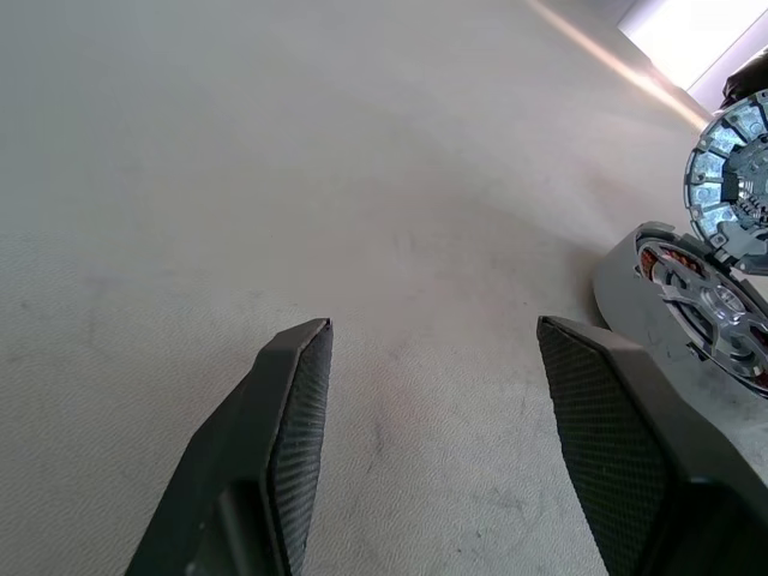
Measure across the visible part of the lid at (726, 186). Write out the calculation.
Actual span ≈ 7.0 cm
Opposite edges: (726, 108), (726, 263)
Span in the image = 263 − 108 = 155 px
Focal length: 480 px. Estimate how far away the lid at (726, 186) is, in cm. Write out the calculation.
Distance = focal length × actual span / span in the image = 480 × 7.0 / 155 = 21.7 cm
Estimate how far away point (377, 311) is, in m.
0.15
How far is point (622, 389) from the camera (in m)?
0.07
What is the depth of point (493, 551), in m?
0.11
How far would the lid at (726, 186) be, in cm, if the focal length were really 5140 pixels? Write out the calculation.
Distance = focal length × actual span / span in the image = 5140 × 7.0 / 155 = 232.1 cm
